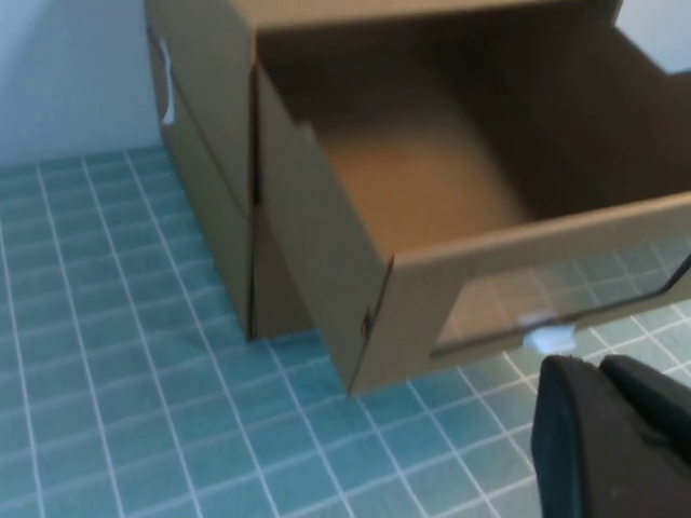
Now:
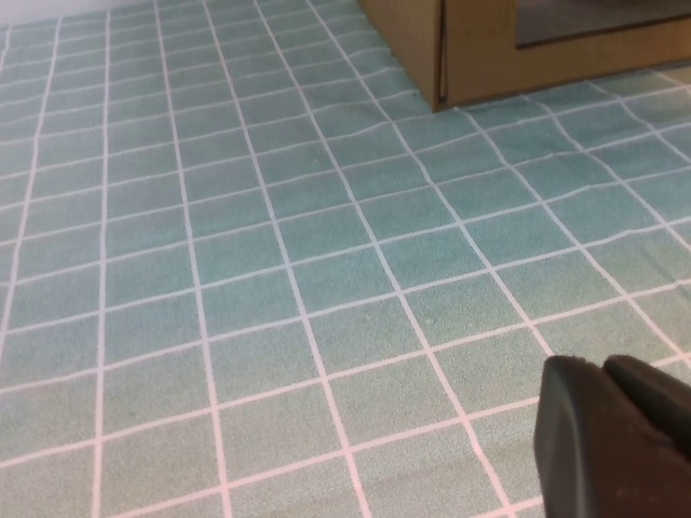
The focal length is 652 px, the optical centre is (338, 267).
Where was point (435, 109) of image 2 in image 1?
[248, 341]
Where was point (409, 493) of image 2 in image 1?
out of view
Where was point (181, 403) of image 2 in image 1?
out of view
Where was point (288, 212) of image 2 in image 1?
[123, 459]
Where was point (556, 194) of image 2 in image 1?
[331, 441]
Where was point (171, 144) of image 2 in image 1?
[17, 375]
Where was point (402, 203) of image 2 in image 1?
[216, 449]
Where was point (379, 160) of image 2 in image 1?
[200, 399]
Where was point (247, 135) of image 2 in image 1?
[87, 366]
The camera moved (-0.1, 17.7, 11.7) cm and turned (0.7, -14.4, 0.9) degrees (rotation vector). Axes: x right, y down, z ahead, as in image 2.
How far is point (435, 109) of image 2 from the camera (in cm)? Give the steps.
Same point in image 1: (248, 341)
Lens distortion: small
Without the rotation = (248, 341) rotated by (-0.7, 14.4, -0.9) degrees = (414, 349)
Parallax in y = 349 − 109 = 240 px
Pixels from centre = 349 − 267 = 82 px
Depth = (focal length × move down − pixels from centre × move ahead) ÷ parallax = (652 × 17.7 − 82 × 11.7) ÷ 240 = (11540.4 − 959.4) ÷ 240 = 10581 ÷ 240 = 44.1 cm
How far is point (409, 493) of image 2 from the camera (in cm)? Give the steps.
Same point in image 1: out of view, so can't triangulate
Depth ≈ 23.9 cm
